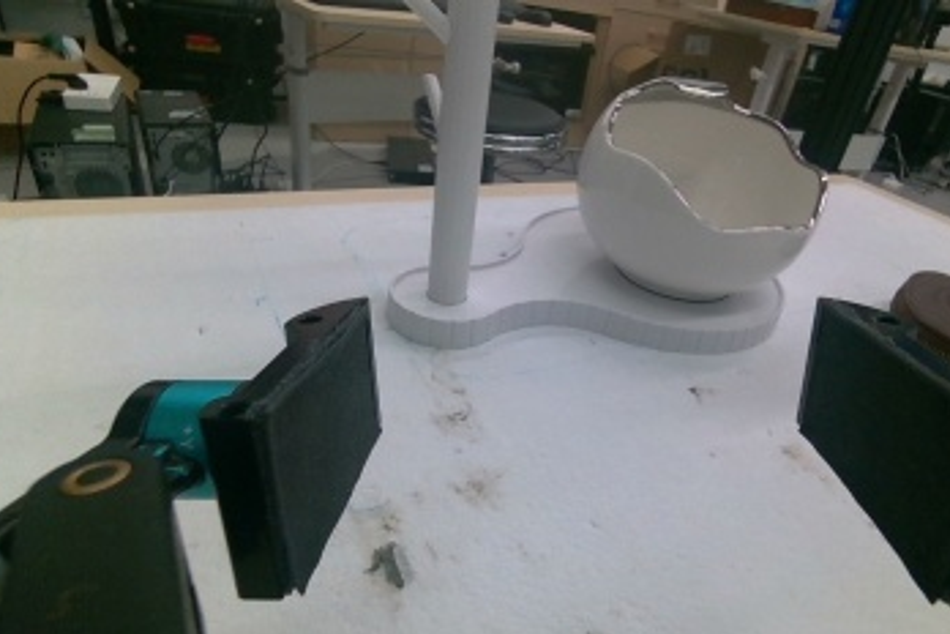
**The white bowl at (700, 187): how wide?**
12.2 cm

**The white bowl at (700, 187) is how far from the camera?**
38.4 cm

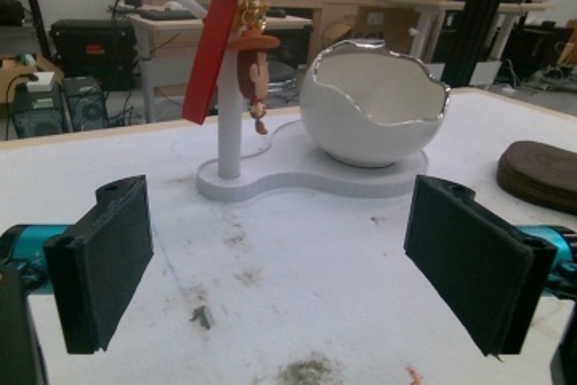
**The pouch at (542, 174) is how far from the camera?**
32.2 cm

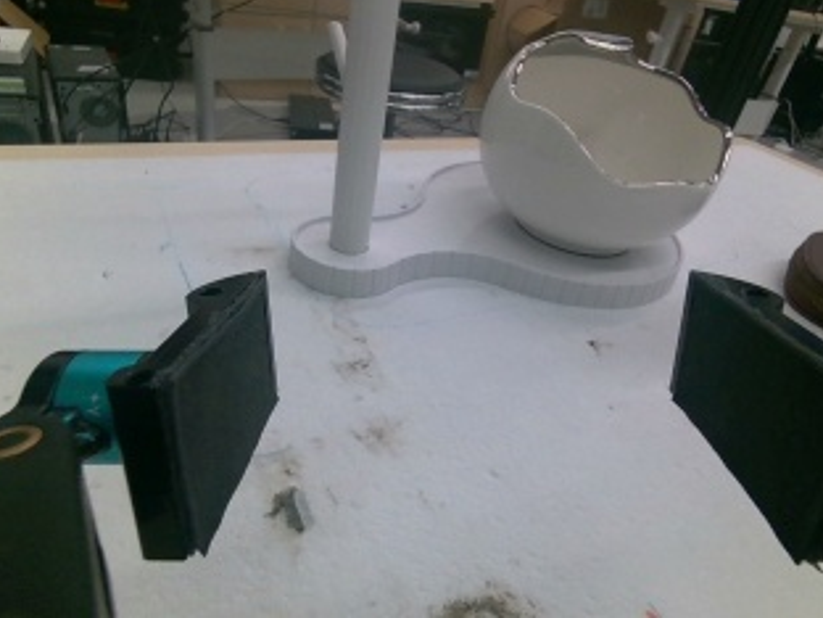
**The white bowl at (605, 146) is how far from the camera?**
37.1 cm

